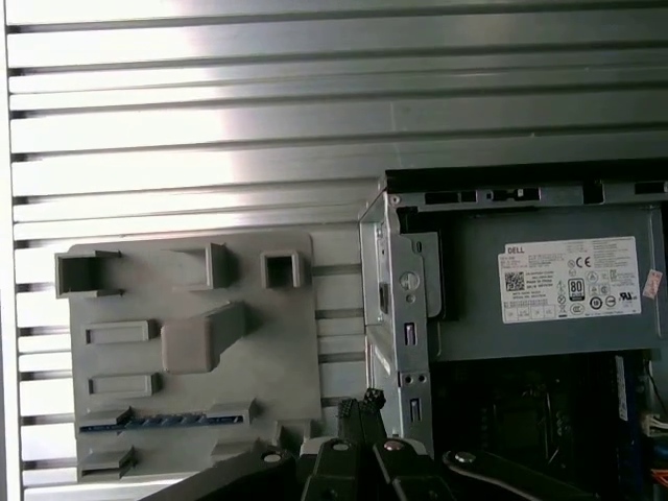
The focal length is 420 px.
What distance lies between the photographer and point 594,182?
0.21m

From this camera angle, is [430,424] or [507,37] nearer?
[430,424]

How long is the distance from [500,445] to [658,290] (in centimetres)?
20.0

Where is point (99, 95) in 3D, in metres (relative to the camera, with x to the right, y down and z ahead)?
(-0.215, -0.148, 0.378)

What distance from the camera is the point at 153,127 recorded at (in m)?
0.38

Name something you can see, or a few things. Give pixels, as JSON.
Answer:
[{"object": "fixture plate", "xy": [188, 314]}]

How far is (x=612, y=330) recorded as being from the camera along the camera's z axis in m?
0.22

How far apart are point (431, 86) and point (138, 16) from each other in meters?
0.28

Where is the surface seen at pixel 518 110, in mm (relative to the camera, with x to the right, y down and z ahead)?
(174, -137, 385)

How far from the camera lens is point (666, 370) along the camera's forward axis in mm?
377

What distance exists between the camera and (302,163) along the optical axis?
0.38 meters

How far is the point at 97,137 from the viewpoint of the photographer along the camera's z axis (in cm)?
37.7

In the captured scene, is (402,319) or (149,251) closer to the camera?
(402,319)

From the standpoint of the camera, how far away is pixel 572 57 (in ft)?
1.27

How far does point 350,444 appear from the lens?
119mm

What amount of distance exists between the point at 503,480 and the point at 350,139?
32.5 centimetres

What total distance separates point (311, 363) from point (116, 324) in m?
0.17

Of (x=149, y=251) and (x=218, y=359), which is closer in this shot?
(x=218, y=359)
